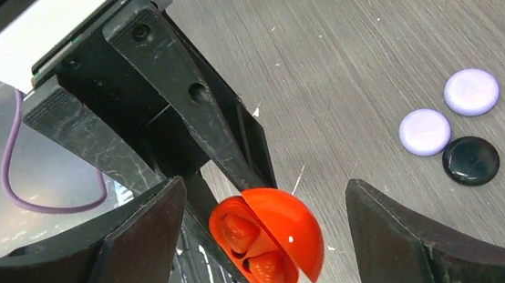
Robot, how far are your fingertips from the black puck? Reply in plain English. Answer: The black puck is 269 mm away.
